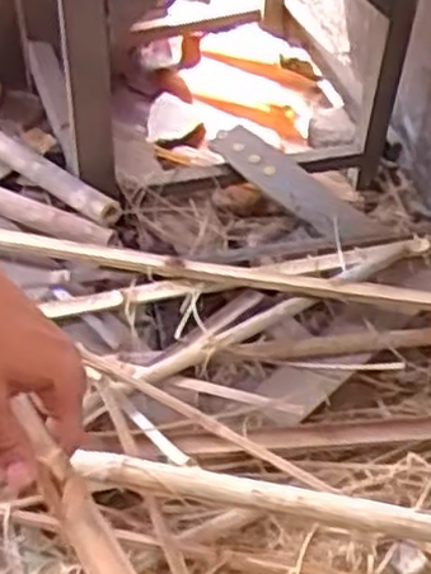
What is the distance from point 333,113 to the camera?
4.598 feet

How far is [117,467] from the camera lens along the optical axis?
88.5 centimetres

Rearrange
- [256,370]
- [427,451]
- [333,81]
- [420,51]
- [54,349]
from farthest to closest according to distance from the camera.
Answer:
[333,81]
[420,51]
[256,370]
[427,451]
[54,349]

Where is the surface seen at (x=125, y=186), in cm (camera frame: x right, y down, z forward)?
(-12.1, -13.8, 125.5)

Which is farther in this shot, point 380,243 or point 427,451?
point 380,243

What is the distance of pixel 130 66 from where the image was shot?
1540mm

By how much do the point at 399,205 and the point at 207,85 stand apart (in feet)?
1.376

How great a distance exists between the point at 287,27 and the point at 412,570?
95.9cm

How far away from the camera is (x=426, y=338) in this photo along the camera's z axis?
3.527 ft

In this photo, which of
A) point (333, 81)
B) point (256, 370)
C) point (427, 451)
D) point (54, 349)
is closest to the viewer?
point (54, 349)

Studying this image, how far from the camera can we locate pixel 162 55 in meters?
1.563

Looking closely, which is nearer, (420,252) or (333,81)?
(420,252)

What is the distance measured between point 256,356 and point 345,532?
246mm

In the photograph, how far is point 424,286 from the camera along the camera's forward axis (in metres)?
1.098

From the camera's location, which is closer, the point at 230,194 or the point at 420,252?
the point at 420,252

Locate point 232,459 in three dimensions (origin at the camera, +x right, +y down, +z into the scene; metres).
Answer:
(0.018, 0.184, 0.978)

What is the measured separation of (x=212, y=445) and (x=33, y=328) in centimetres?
46.1

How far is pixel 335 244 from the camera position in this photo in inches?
45.17

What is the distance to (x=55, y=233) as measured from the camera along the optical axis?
1171mm

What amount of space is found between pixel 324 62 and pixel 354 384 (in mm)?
576

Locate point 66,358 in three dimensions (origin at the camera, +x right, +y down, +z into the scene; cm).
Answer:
(-8.9, 4.4, 56.6)

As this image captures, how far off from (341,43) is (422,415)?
70.4cm

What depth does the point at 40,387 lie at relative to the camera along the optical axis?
0.559 m
